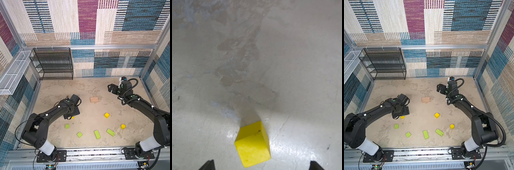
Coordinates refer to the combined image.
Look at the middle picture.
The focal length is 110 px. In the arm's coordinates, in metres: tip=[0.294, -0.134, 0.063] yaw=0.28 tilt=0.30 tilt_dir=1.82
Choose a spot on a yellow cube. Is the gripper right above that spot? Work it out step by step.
Yellow cube: at (252, 145)
Where the gripper would land: (260, 142)
Gap right in the picture: about -0.008 m
Gap up in the picture: about -0.003 m
Picture right, in the arm's axes = (cos(yaw), sin(yaw)) = (cos(0.28), sin(0.28)) = (0.961, 0.276)
Picture up, in the arm's axes = (-sin(yaw), cos(yaw)) = (-0.276, 0.961)
Move = gap right * picture right + gap up * picture up = -0.008 * (0.961, 0.276) + (-0.003) * (-0.276, 0.961) = (-0.007, -0.005) m
Goal = tip + move = (0.294, -0.134) + (-0.007, -0.005) = (0.287, -0.139) m
Length of the move = sqrt((-0.007)^2 + (-0.005)^2) = 0.009 m
Lined up (within 0.02 m)? 0.009 < 0.02, so yes
